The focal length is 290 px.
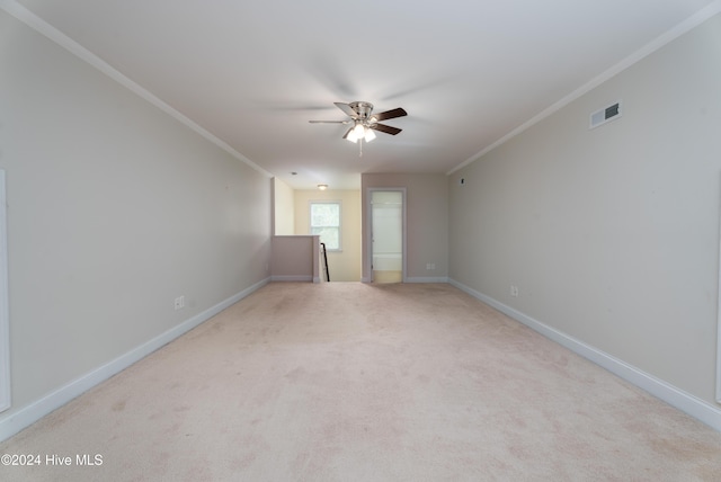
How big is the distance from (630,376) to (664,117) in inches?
71.8

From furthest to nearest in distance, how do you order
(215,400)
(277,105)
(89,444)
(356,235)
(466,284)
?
(356,235)
(466,284)
(277,105)
(215,400)
(89,444)

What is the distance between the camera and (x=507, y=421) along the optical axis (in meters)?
1.67

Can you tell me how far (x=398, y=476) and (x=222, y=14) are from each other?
2634mm

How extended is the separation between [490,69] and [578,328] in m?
2.38

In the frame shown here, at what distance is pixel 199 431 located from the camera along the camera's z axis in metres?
1.58

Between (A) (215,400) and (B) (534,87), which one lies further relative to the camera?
(B) (534,87)

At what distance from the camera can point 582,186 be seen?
101 inches

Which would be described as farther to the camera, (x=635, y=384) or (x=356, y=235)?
(x=356, y=235)

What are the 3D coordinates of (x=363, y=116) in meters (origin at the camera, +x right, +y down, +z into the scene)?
(0.03, -1.23, 2.83)

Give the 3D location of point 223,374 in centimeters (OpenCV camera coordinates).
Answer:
(-106, 103, 222)

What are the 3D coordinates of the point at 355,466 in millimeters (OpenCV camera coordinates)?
(-24, 1065, 1352)

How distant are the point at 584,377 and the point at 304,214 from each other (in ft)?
24.4

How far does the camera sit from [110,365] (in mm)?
2174

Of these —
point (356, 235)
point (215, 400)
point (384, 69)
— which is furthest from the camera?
point (356, 235)

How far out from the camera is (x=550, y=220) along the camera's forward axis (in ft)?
9.80

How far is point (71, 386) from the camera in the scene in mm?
1873

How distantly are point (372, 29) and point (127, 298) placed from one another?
2762 mm

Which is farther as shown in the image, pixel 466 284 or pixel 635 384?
pixel 466 284

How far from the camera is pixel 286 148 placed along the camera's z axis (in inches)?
168

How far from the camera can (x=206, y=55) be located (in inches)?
81.5

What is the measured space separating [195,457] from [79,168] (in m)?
2.00

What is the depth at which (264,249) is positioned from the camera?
5.91 meters
